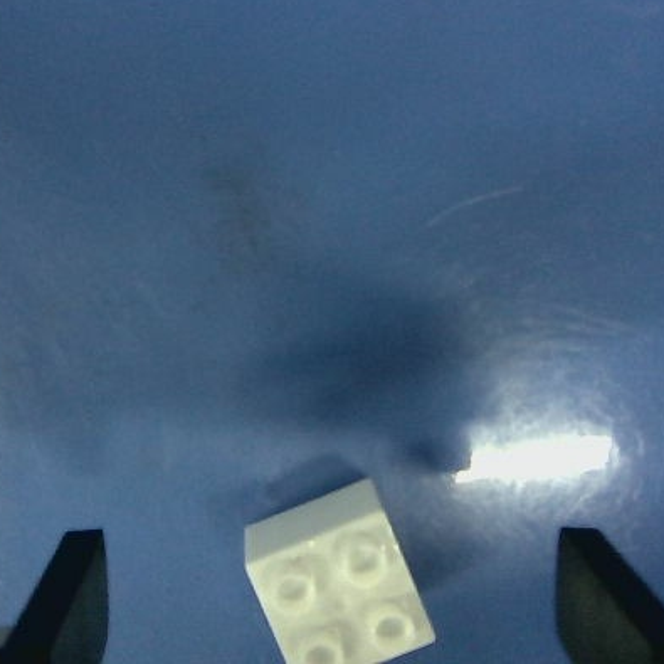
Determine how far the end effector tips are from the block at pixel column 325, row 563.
0.9 cm

